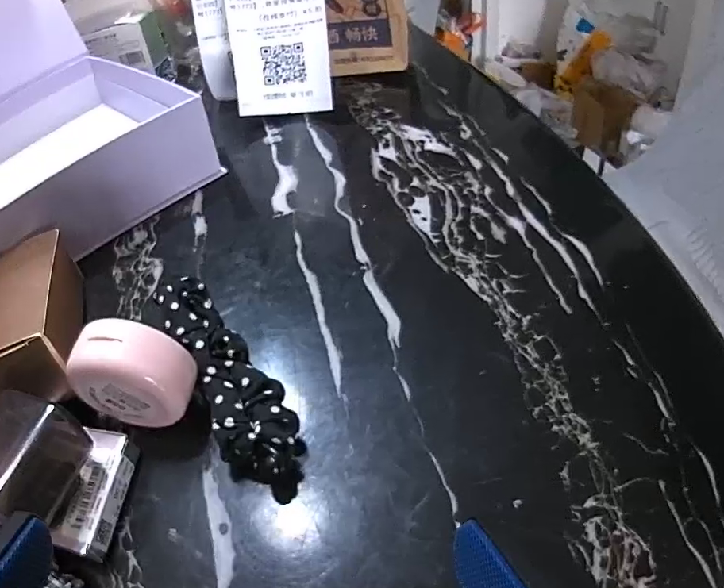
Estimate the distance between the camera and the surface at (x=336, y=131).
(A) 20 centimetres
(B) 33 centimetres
(B) 33 centimetres
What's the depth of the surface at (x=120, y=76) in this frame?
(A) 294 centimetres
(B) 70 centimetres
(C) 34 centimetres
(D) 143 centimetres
(C) 34 centimetres
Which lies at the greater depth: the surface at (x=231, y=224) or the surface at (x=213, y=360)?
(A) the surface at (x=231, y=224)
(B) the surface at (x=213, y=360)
(A) the surface at (x=231, y=224)
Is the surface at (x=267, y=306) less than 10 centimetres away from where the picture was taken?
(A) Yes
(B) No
(B) No
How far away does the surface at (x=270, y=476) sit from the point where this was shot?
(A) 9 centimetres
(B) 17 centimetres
(B) 17 centimetres
